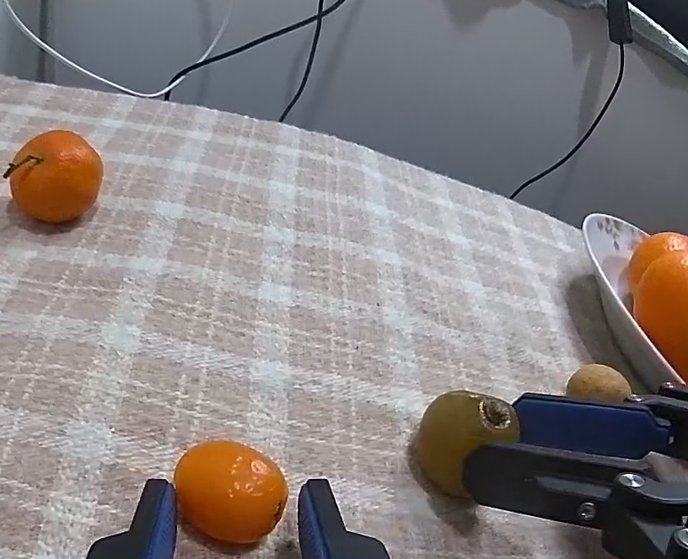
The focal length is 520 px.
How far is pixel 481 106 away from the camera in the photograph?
47.8 cm

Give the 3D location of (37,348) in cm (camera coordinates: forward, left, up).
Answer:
(13.5, 9.1, -1.9)

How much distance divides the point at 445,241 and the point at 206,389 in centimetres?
16.3

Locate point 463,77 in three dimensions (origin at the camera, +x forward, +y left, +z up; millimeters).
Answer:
(458, -118, 192)

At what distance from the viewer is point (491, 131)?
49.5 centimetres

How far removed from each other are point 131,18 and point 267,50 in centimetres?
12.4

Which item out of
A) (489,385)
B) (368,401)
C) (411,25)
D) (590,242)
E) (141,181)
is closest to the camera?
(368,401)

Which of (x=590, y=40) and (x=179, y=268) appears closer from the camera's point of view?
(x=179, y=268)

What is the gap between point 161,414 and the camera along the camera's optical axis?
13.5 cm

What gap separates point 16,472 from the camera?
103 millimetres

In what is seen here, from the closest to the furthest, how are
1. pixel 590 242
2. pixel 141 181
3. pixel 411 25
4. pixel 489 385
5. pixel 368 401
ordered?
1. pixel 368 401
2. pixel 489 385
3. pixel 141 181
4. pixel 590 242
5. pixel 411 25

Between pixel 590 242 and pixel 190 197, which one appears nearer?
pixel 190 197

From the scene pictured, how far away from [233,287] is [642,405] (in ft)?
0.504

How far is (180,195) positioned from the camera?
0.219m

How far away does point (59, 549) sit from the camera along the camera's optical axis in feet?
0.309

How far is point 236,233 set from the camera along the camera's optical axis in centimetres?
21.2

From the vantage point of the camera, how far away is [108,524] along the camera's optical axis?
0.342 feet

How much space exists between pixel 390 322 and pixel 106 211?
0.123 m

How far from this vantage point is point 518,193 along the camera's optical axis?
544 mm

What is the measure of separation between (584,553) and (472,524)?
5.1 cm

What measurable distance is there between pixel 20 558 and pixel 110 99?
0.262 m

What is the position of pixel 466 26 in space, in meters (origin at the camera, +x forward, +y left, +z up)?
(0.426, -0.120, 0.231)

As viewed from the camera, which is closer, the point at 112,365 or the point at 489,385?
the point at 112,365
